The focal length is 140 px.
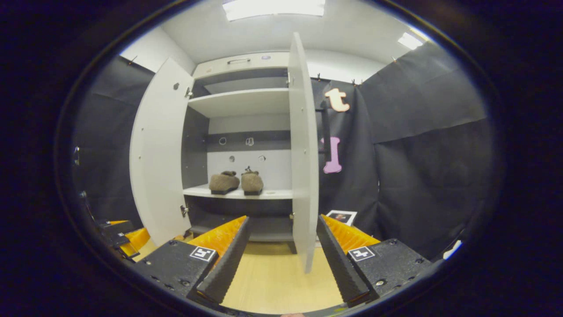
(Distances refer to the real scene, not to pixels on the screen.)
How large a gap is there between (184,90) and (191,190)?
0.511 metres

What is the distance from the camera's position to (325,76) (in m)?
1.106

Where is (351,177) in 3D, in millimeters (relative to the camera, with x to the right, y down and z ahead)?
(564, 139, 1033)

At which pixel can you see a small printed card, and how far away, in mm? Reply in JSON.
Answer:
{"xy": [341, 216], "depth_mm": 697}

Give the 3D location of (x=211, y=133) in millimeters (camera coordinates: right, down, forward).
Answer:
(-424, -193, 754)

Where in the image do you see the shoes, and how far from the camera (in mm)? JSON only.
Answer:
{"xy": [224, 182], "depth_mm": 479}

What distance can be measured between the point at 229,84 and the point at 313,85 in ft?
2.648

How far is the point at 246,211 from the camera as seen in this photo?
2.367 feet

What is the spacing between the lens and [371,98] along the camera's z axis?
925 millimetres

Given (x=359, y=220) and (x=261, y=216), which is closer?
(x=261, y=216)

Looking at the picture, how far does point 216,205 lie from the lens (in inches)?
28.27

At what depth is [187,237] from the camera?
1.680ft

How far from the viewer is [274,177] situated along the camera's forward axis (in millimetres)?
756

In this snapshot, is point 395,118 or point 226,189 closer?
point 226,189

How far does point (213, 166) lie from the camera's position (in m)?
0.754

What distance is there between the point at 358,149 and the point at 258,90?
35.94 inches

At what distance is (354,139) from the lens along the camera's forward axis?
40.56 inches

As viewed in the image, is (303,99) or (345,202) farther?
(345,202)

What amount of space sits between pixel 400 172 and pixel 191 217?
1.344 metres
